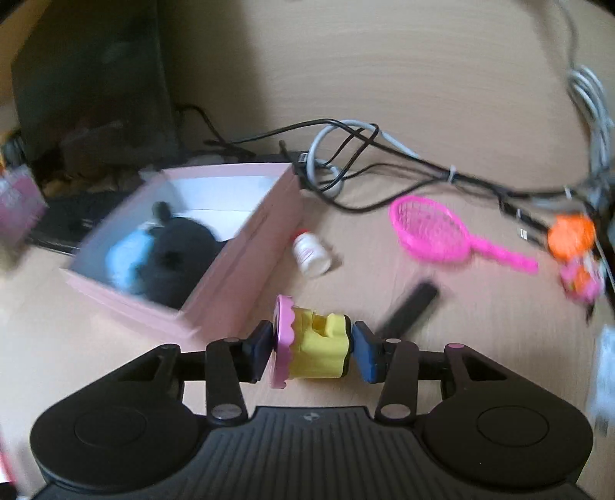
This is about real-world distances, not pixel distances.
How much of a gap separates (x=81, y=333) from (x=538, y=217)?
20.93 inches

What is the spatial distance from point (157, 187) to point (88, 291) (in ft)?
0.570

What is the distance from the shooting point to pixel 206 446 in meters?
0.043

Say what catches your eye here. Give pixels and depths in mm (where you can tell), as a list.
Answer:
- pink toy racket [431,231]
- pink scalloped disc [282,346]: 112 mm
- orange-and-pink toy [573,235]
- black bar [411,308]: 199 mm
- small white bottle [311,254]: 240 mm
- pink box [246,277]: 211 mm

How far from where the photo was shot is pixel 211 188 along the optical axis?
1.063ft

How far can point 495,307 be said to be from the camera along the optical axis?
198 millimetres

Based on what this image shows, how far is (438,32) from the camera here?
0.213m

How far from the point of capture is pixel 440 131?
0.293 meters

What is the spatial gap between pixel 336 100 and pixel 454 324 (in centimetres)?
29.0

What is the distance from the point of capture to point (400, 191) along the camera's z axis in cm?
33.0

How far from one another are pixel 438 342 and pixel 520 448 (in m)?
0.162

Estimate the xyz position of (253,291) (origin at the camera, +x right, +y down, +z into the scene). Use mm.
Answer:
(-46, 25, 224)

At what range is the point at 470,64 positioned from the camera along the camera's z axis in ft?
0.734

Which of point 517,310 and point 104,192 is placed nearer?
point 517,310

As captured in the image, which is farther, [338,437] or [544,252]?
[544,252]

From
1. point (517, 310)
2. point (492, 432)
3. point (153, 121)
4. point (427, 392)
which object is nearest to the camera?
point (492, 432)

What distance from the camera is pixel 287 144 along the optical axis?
37.5 centimetres

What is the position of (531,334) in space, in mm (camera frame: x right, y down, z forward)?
(174, 59, 172)
